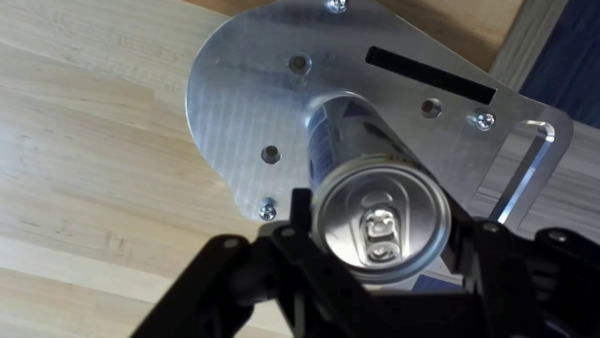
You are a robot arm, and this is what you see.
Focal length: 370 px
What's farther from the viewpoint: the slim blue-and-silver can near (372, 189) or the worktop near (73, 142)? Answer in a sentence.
The worktop is deeper.
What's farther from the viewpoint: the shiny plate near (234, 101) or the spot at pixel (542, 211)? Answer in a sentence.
The spot at pixel (542, 211) is deeper.
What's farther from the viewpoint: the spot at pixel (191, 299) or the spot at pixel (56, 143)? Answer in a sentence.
The spot at pixel (56, 143) is deeper.
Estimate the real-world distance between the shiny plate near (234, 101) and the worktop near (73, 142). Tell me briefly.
Around 140 mm.
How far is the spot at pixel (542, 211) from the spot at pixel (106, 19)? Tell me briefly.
approx 1284 mm
